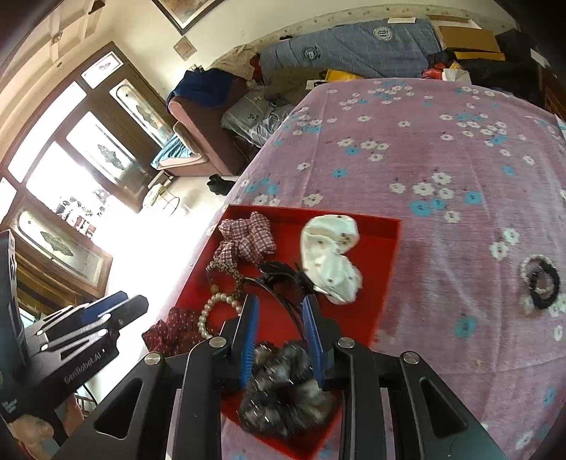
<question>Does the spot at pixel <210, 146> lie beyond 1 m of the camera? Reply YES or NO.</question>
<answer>YES.</answer>
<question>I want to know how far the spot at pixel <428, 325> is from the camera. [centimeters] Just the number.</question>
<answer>15.3</answer>
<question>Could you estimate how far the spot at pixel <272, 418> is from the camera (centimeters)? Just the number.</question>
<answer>13.2</answer>
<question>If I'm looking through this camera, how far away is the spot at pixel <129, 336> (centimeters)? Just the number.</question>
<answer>150.1</answer>
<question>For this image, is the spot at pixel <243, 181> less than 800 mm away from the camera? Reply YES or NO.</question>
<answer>YES.</answer>
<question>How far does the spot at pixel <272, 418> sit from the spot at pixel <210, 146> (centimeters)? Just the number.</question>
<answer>179.9</answer>
